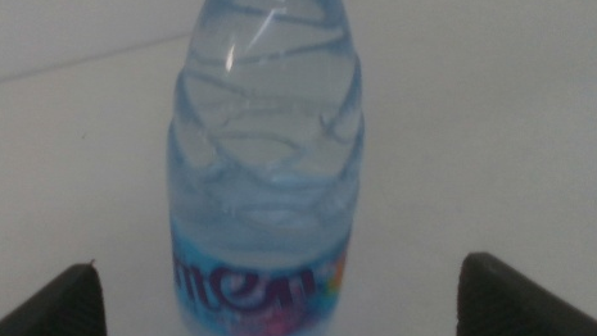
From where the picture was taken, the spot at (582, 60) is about 434 millimeters away.
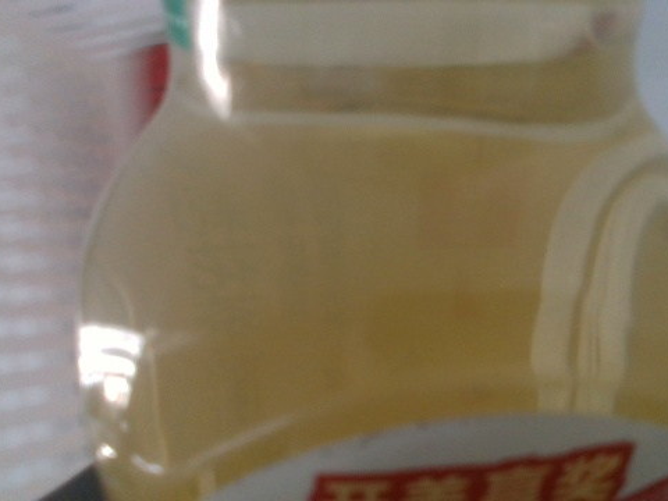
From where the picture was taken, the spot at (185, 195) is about 272 millimeters away.
